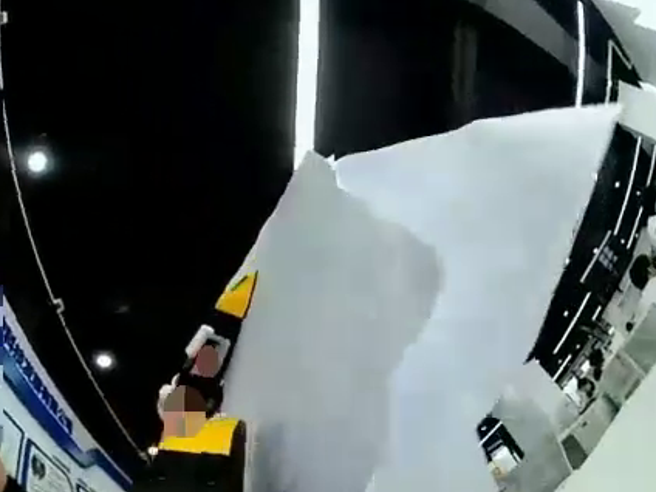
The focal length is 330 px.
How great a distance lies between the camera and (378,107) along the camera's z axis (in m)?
2.275

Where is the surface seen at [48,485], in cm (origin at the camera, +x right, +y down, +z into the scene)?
(-175.6, 155.3, 106.1)

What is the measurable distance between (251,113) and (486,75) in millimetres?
2178

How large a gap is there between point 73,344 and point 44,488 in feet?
4.281

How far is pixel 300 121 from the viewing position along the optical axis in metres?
1.667

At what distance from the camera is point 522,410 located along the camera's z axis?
5.202 m

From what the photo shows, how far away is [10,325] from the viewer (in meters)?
1.283

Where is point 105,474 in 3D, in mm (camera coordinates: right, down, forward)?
(-2148, 2292, 2078)

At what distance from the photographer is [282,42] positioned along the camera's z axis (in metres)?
1.783

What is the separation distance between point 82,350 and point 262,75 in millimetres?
2617

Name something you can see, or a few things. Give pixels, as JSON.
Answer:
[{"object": "papers", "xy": [399, 362]}]

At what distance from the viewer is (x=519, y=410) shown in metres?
5.272

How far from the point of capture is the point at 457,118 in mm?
2578

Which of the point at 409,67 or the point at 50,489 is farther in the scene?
the point at 409,67

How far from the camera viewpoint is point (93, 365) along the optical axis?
7.219 feet

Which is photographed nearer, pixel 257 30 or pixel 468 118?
pixel 257 30

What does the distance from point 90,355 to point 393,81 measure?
11.034 ft
